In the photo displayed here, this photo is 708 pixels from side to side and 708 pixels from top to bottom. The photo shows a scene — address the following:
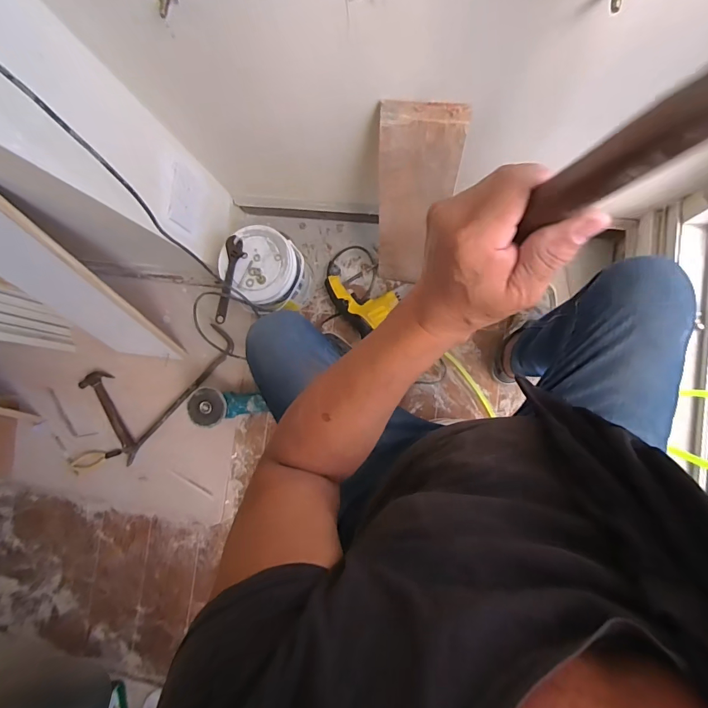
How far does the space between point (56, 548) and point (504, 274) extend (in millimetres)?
1435

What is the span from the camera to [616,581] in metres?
0.222

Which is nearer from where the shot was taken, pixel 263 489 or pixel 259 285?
pixel 263 489

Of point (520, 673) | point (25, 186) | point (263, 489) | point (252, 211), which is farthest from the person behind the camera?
point (252, 211)

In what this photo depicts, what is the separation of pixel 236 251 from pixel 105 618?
1.099 metres

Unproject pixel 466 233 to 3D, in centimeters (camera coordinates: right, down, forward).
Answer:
(6.8, -7.3, 24.5)

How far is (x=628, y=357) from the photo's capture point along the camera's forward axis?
522mm

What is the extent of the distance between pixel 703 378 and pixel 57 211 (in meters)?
1.262

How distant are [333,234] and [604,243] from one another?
2.185 feet

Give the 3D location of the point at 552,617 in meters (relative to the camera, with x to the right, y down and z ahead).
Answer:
(0.103, 0.137, 0.211)

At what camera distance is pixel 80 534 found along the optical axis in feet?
3.726

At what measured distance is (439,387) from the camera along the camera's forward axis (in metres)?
1.031

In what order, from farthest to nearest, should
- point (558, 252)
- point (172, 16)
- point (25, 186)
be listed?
1. point (25, 186)
2. point (172, 16)
3. point (558, 252)

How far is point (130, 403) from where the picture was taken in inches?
43.38

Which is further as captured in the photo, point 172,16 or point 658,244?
point 658,244

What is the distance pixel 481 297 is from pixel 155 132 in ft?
2.447

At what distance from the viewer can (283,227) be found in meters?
1.109

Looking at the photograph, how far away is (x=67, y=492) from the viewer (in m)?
1.104

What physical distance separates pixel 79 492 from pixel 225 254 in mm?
790

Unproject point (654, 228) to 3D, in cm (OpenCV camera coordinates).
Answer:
(62.6, -26.2, 84.6)

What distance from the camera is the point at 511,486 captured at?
0.332m

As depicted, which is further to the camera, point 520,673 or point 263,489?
point 263,489

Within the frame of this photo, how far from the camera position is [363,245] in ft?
3.541
